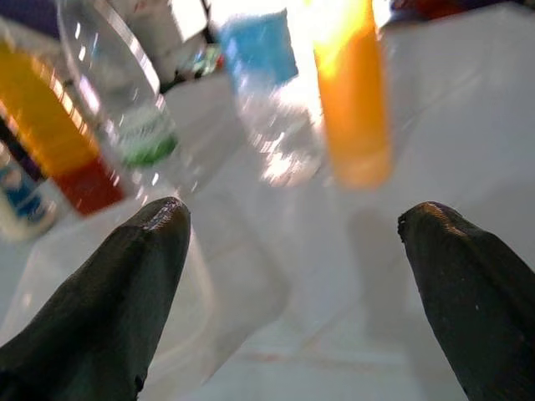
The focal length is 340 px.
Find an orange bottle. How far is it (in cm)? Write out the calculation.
Location: (39, 113)
Endpoints: (22, 145), (77, 110)
Apparent size = √((77 - 22)² + (145 - 110)²) = 65 px
True size ≈ 6.4 cm
Depth = focal length × true size / apparent size = 340 × 6.4 / 65 = 33.5 cm
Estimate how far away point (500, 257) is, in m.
0.068
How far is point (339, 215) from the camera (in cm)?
26.5
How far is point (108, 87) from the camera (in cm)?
29.1
